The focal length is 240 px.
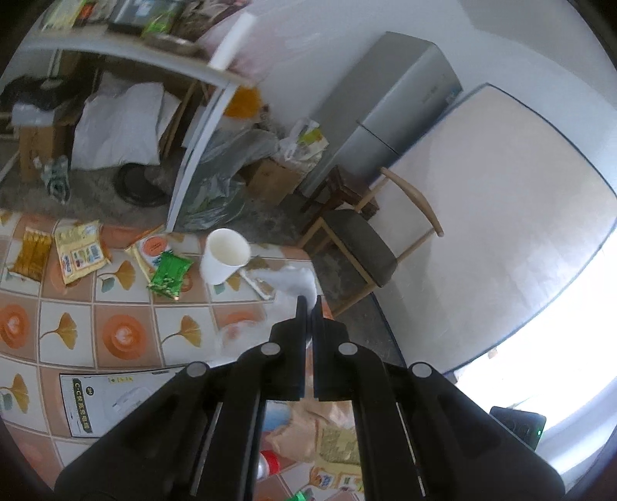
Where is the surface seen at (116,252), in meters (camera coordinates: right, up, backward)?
(-0.315, -0.010, -0.292)

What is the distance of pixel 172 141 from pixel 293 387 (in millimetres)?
1538

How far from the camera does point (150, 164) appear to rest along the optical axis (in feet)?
3.472

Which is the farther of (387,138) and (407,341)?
(387,138)

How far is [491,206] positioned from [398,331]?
3.248ft

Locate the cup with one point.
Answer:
(226, 256)

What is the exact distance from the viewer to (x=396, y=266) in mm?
1117

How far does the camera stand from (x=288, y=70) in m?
1.520

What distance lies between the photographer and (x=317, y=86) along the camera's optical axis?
170.5 centimetres

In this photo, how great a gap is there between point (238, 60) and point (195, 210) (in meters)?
0.731

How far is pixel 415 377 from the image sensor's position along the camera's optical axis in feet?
0.202

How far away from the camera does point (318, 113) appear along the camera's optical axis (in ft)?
6.152

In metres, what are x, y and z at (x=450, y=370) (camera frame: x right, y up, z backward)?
(0.847, -0.751, -1.096)

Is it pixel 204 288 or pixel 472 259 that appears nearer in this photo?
pixel 204 288

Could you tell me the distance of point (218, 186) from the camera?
3.459ft

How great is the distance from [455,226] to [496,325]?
65.8 centimetres

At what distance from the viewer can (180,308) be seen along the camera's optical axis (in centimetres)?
32.0
